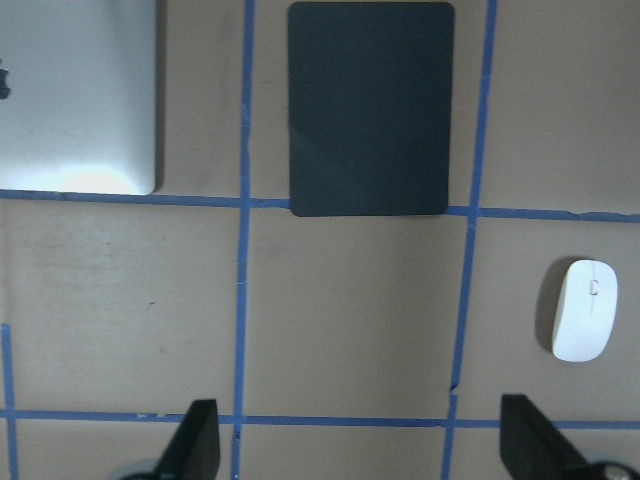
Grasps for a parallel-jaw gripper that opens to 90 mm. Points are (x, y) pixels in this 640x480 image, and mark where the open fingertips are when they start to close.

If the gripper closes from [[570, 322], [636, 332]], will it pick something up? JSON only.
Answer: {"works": false, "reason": "finger_hits_object"}

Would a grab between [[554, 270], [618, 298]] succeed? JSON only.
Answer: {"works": true}

